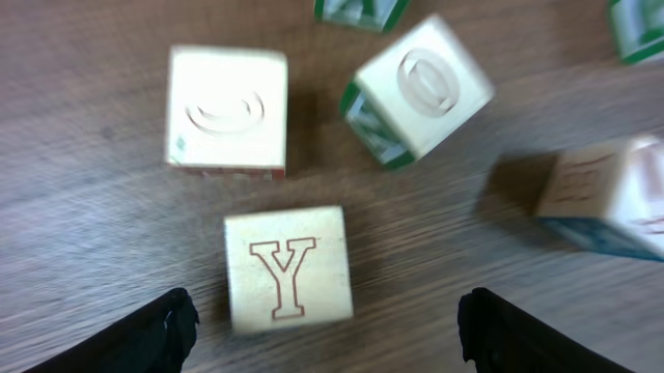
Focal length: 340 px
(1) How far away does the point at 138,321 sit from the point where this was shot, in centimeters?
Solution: 7.2 cm
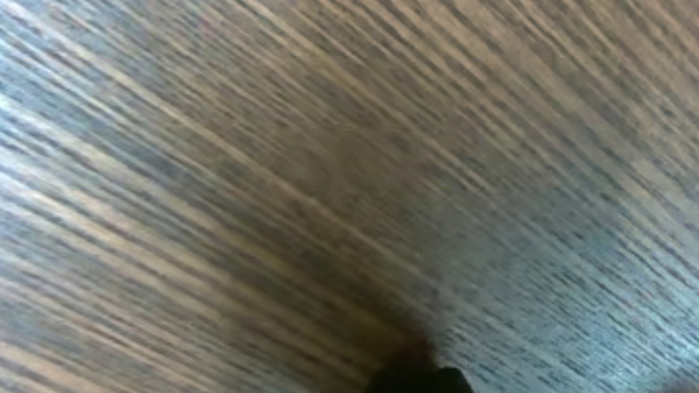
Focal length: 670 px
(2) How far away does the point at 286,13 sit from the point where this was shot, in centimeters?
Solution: 7.9 cm
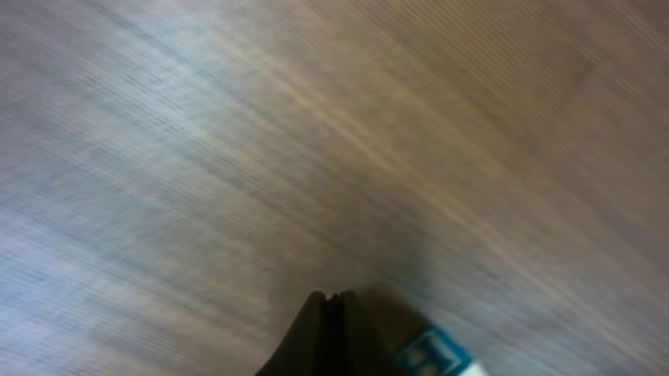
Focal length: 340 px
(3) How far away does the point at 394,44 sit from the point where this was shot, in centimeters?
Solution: 13.1 cm
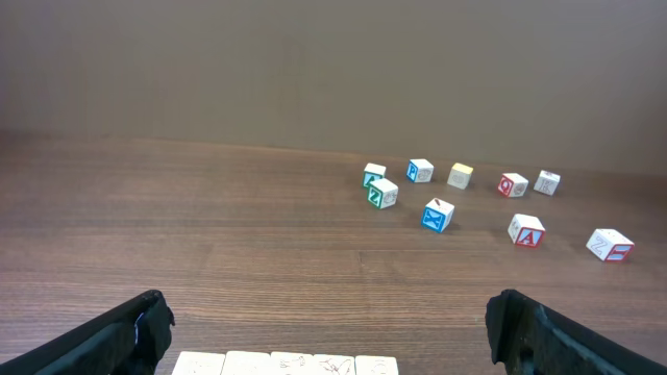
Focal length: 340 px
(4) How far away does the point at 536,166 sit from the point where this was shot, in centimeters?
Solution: 67.6 cm
